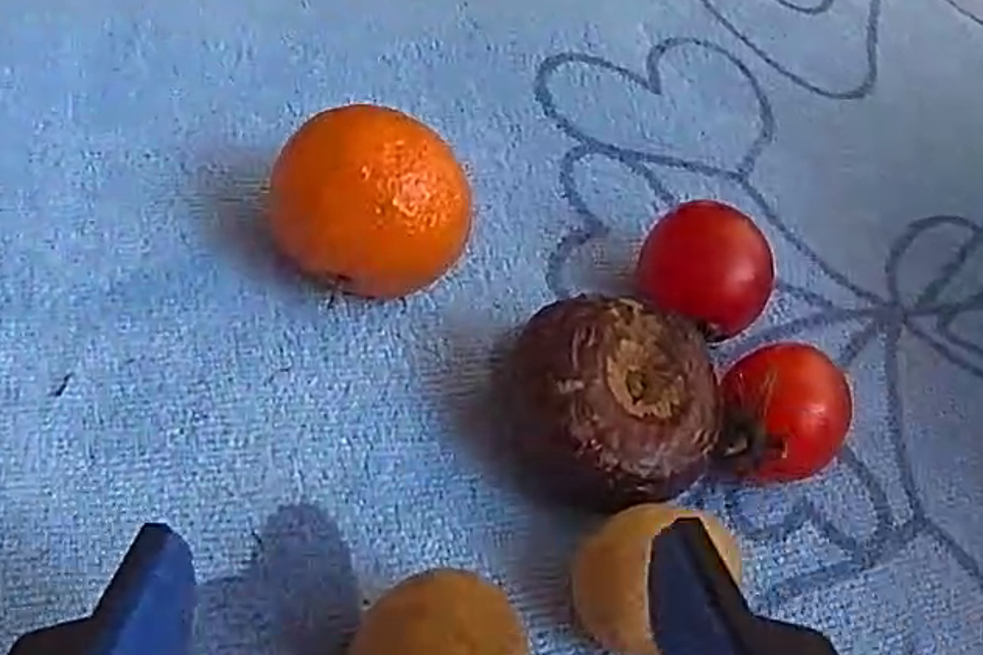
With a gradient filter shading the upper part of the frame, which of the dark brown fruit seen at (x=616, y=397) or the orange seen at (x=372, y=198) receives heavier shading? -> The orange.
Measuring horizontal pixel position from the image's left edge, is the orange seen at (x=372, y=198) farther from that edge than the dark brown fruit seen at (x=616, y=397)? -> No.
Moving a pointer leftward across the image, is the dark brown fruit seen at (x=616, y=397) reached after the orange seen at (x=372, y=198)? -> No.
